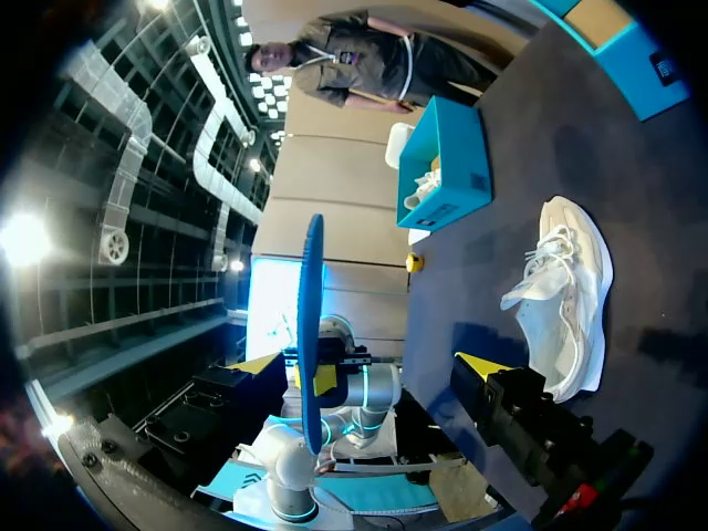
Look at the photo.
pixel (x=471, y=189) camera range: 46.9 centimeters
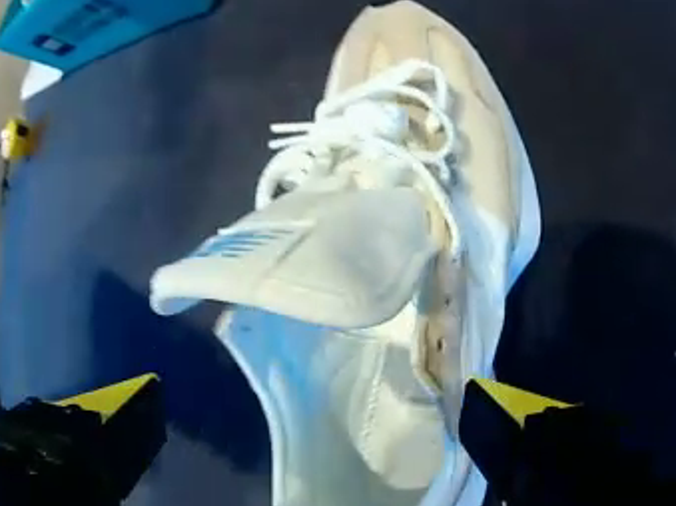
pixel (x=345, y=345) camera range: 19.6 centimeters
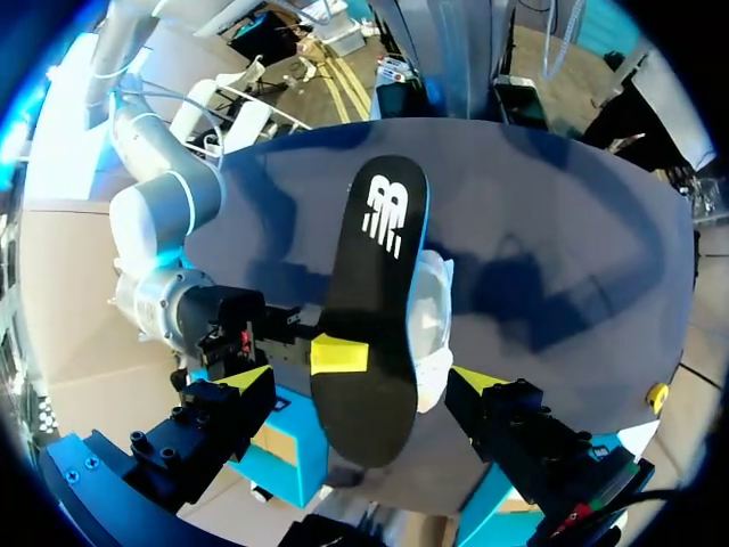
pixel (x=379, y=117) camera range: 85.4 centimeters
